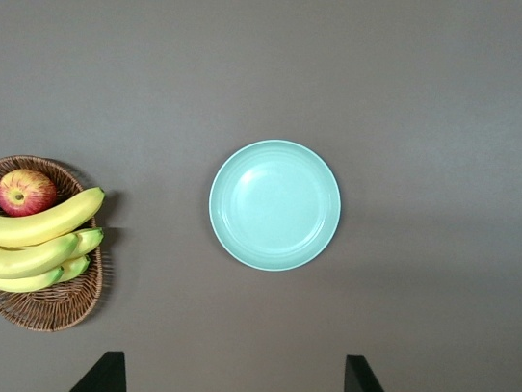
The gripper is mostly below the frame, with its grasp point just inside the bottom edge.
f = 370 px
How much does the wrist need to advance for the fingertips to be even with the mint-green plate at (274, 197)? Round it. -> 17 inches.
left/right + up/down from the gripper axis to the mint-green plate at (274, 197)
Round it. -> Right: 1 inch, then up: 3 inches.
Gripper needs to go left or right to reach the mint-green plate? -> Right.
